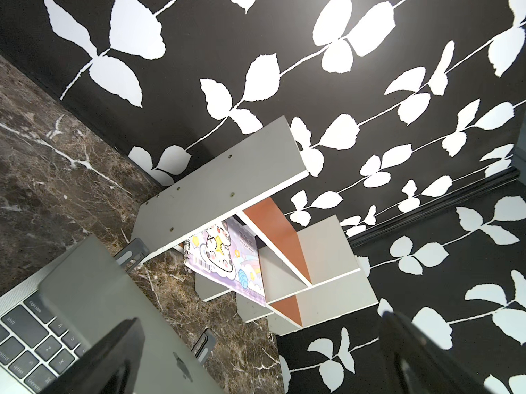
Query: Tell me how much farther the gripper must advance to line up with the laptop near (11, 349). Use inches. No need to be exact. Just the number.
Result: 3
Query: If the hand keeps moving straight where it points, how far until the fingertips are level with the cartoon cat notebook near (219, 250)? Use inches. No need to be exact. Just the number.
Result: 13
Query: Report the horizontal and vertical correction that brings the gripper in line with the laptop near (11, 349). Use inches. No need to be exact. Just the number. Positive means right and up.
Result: (-9, -5)
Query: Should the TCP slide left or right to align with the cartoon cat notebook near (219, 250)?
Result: left
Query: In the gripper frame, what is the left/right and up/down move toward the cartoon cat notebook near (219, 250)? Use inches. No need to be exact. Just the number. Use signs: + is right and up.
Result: (-3, -9)
